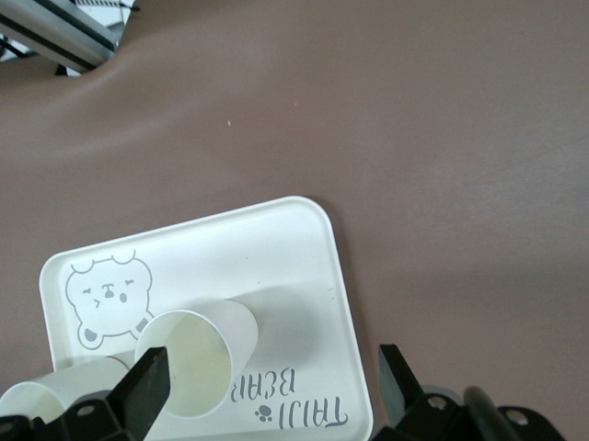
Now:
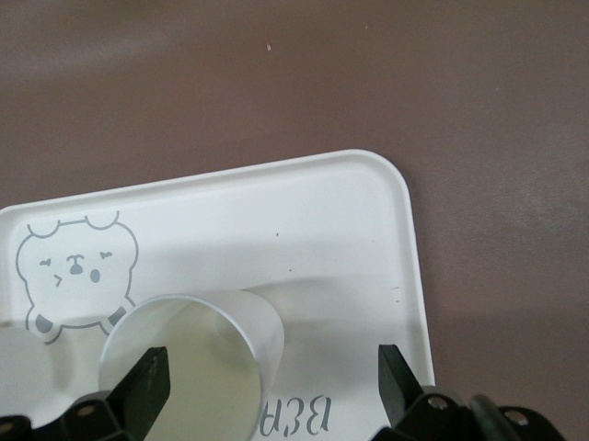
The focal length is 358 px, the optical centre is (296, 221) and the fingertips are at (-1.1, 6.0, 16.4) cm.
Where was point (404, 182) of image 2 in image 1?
[327, 217]
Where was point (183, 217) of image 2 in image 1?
[181, 251]
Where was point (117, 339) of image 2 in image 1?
[142, 343]
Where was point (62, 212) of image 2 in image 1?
[94, 254]
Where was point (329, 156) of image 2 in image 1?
[277, 202]
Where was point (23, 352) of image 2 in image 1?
[77, 356]
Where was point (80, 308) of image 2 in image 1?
[115, 321]
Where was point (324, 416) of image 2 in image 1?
[291, 382]
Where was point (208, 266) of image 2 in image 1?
[201, 284]
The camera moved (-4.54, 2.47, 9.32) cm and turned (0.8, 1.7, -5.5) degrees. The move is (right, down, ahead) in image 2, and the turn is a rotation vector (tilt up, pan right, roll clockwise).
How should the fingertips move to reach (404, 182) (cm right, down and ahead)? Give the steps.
In image 1: (327, 217)
Lens distortion: small
With the camera's turn undone = (327, 217) rotated by (-0.8, -1.7, 5.5) degrees = (316, 224)
Shift in x = 316 - 404 = -88 px
Pixels from centre = 316 - 296 = 20 px
Depth = (focal length * move right - pixels from centre * move ahead) / shift = (358 * (-4.54) - 20 * 9.32) / (-88) = (-1625.32 - 186.4) / (-88) = -1811.72 / (-88) = 20.6 cm
Right of the camera = (x - centre x) * depth / focal length = (404 - 296) * 20.6 / 358 = 6.2 cm
Down from the camera = (y - centre y) * depth / focal length = (182 - 221) * 20.6 / 358 = -2.2 cm
Offset = (right, down, depth) - fingertips = (6.2, -2.2, 20.6) - (-1.1, 6.0, 16.4) = (7.3, -8.2, 4.2) cm
Between the fingers? no
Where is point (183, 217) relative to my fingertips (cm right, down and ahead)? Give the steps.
In image 1: (181, 251)
Lens distortion: small
With the camera's turn undone = (181, 251) rotated by (-0.8, -1.7, 5.5) degrees = (166, 245)
Shift in y = 245 - 217 = 28 px
Pixels from centre = 245 - 221 = 24 px
Depth = (focal length * move down - pixels from centre * move ahead) / shift = (358 * 2.47 - 24 * 9.32) / 28 = (884.26 - 223.68) / 28 = 660.58 / 28 = 23.6 cm
Right of the camera = (x - centre x) * depth / focal length = (183 - 296) * 23.6 / 358 = -7.4 cm
Down from the camera = (y - centre y) * depth / focal length = (217 - 221) * 23.6 / 358 = -0.3 cm
Offset = (right, down, depth) - fingertips = (-7.4, -0.3, 23.6) - (-1.1, 6.0, 16.4) = (-6.3, -6.3, 7.2) cm
Between the fingers? no
